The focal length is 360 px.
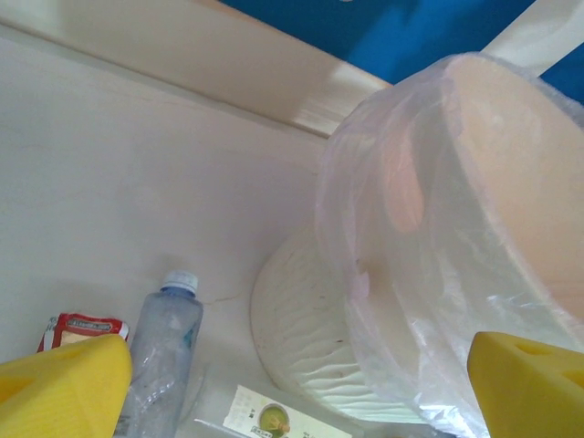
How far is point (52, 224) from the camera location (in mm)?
345

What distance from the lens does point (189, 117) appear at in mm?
496

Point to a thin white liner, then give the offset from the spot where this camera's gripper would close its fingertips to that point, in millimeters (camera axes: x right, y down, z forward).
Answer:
[411, 229], offset (60, -29, 93)

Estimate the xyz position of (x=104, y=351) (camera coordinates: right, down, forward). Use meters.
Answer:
(-0.044, 0.031, 0.084)

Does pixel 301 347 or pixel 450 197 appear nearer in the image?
pixel 450 197

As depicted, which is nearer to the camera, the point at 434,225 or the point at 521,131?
the point at 434,225

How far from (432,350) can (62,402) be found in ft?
0.548

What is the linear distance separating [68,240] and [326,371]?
0.892 feet

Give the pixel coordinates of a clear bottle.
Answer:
[165,357]

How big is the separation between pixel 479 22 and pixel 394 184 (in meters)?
0.424

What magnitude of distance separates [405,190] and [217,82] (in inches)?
16.81

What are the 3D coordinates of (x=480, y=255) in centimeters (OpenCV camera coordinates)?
(8.3, 1.7, 15.8)

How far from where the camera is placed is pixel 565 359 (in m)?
0.074

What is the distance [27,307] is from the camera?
30.5 centimetres

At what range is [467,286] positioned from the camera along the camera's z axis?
163 mm

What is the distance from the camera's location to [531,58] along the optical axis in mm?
534

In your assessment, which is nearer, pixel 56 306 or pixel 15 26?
pixel 56 306

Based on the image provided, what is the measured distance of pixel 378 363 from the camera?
0.676ft

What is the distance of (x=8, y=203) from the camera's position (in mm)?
335

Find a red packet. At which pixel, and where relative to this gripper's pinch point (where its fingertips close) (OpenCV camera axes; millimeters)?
(78,327), offset (-162, 47, 173)

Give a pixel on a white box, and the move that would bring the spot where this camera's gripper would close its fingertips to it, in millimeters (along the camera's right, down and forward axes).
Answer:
(275, 421), offset (-16, 138, 211)
